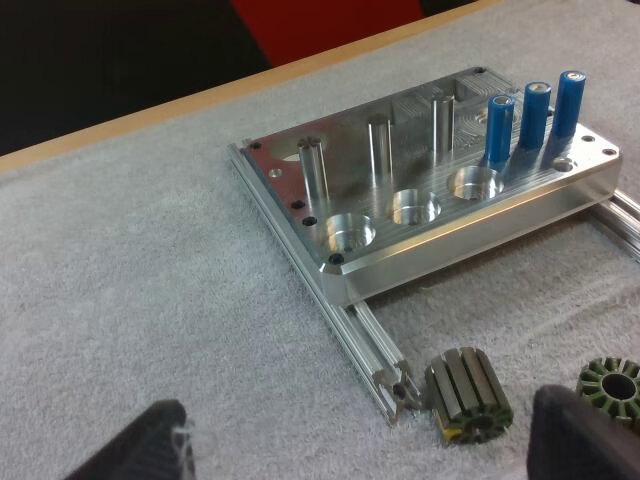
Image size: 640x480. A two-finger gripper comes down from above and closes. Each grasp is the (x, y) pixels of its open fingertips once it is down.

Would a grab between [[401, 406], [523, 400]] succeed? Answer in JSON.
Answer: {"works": true}

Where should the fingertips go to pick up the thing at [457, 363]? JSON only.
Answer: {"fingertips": [[413, 416], [511, 395]]}

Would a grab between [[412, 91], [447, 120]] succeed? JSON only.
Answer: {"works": false, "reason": "finger_hits_object"}

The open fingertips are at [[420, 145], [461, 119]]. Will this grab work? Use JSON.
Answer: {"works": true}

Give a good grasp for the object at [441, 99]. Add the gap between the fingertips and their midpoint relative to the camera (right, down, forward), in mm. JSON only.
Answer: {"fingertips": [[417, 133], [468, 132]], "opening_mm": 38, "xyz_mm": [85, -91, 473]}

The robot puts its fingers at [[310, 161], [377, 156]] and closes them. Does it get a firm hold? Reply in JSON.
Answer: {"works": false, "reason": "finger_hits_object"}

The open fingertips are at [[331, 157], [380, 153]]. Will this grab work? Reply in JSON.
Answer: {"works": false, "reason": "finger_hits_object"}

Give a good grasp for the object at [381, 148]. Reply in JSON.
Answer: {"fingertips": [[355, 157], [404, 153]]}

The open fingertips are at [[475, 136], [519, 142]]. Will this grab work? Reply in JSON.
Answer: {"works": true}

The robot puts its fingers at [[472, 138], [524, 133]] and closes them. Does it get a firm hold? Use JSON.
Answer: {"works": true}

